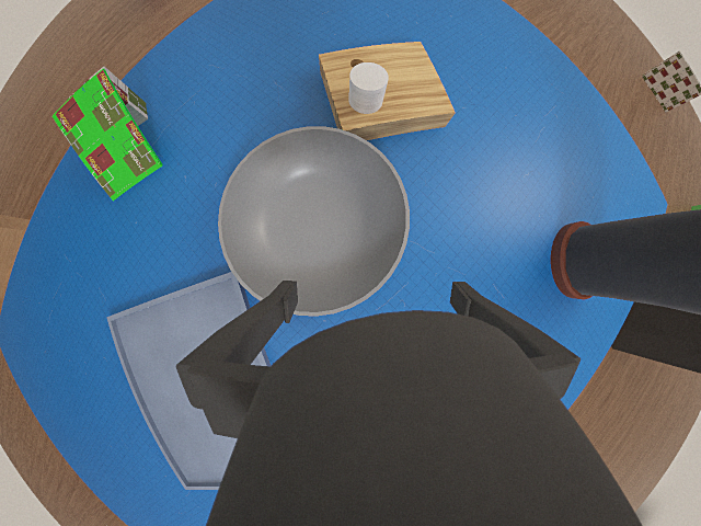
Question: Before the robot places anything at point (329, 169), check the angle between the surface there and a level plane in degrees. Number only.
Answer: 36

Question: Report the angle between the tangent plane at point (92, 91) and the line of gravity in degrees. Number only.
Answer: 40

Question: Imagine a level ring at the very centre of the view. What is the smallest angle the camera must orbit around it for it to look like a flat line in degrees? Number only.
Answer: 88

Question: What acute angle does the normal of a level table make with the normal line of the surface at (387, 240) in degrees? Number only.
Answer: 53

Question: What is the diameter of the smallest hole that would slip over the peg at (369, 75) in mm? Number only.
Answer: 31

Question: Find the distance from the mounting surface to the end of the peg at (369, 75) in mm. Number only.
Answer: 37

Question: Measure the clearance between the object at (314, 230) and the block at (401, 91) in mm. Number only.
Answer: 9

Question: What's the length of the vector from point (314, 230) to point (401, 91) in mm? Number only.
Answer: 156

